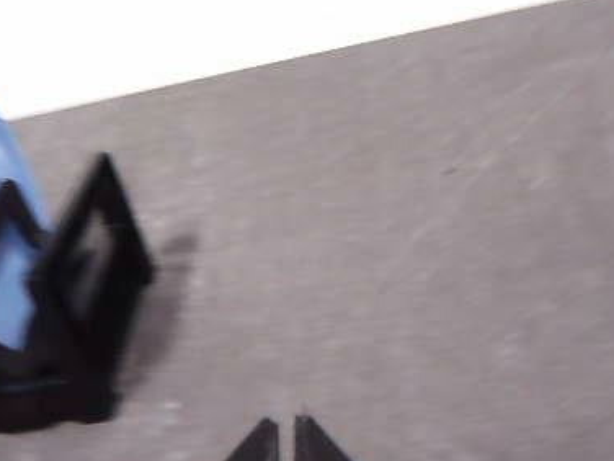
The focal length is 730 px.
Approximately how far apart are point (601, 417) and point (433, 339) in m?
0.077

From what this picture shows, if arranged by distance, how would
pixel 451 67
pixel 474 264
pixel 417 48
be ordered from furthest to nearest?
pixel 417 48 → pixel 451 67 → pixel 474 264

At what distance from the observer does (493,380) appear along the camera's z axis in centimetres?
29.3

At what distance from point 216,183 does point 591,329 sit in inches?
10.97

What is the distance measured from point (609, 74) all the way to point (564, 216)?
0.188m

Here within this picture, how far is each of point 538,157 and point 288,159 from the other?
0.167 metres

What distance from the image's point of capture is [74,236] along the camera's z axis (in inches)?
12.62

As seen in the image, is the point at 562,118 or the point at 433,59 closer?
the point at 562,118

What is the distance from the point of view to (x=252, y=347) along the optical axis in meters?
0.343

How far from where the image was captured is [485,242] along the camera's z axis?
1.232 ft

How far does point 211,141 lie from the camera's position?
0.573 meters

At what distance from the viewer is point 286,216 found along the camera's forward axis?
0.443 meters

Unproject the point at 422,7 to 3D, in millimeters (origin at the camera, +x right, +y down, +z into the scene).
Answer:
(104, -202, 685)

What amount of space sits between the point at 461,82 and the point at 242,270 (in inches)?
10.24

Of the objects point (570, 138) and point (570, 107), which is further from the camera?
point (570, 107)

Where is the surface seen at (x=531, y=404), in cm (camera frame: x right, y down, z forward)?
(8.4, 6.5, 27.7)

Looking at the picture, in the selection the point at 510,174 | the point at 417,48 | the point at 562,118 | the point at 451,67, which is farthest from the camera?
the point at 417,48

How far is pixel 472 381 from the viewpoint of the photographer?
294mm

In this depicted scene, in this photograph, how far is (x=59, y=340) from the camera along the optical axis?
0.299 metres

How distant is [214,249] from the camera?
42.8 centimetres

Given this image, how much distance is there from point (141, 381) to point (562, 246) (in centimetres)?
21.1

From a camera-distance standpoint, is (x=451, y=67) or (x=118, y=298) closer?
(x=118, y=298)

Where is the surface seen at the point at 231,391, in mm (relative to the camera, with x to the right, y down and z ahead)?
(-33, 71, 319)
